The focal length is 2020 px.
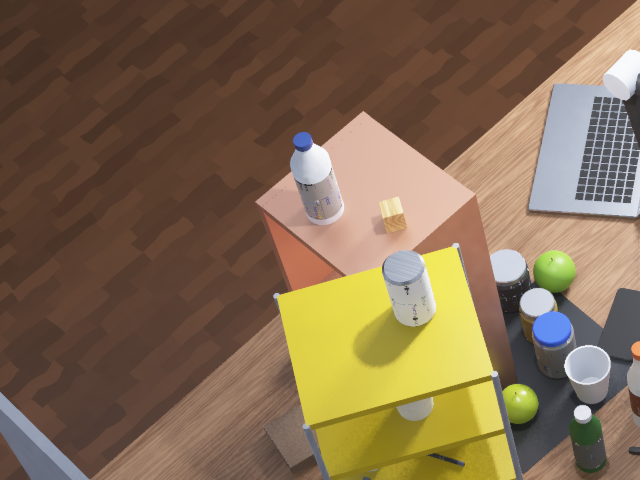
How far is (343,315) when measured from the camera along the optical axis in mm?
3166

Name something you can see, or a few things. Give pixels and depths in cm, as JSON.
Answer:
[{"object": "cup", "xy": [589, 373], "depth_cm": 377.1}, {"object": "bottle", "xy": [587, 440], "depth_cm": 357.3}]

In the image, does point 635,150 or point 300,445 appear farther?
point 635,150

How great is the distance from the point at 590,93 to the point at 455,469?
3.678 ft

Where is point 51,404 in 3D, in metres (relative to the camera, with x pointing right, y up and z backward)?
(-0.672, -0.412, -5.048)

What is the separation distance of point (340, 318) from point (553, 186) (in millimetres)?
1008

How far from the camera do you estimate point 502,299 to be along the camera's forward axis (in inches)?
152.09

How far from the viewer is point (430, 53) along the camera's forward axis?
5474mm

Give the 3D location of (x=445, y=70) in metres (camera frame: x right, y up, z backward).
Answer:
(0.338, 0.456, -5.429)

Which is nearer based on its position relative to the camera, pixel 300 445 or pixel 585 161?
pixel 300 445

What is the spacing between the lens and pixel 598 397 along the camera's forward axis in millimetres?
3729

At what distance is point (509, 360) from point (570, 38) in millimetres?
1865

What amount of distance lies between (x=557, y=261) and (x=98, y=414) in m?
1.571

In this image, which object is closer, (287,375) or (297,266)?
(297,266)

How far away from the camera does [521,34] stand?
5.450 metres

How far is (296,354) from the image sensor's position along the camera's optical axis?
3.141 meters

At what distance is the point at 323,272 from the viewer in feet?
11.956

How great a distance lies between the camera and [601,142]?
4082 mm
